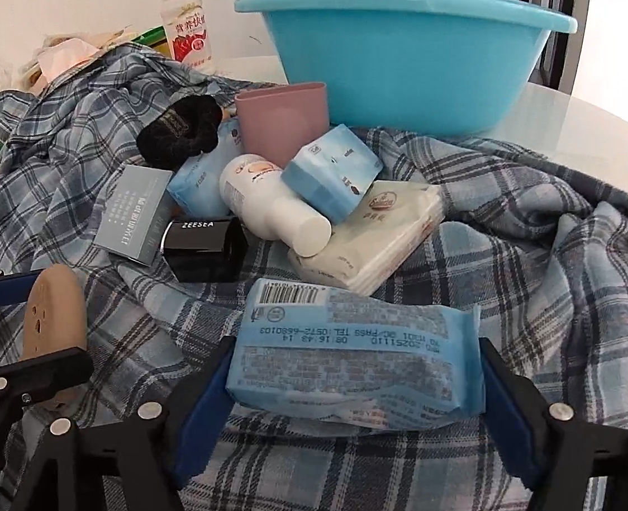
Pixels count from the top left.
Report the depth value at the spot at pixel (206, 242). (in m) ~0.178 metres
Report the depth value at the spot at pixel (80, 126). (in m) ~0.301 metres
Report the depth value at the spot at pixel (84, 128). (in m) ~0.290 metres
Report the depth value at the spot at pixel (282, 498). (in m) ~0.114 metres
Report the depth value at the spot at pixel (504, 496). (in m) ~0.095 metres
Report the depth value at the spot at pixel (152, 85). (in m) ~0.351 metres
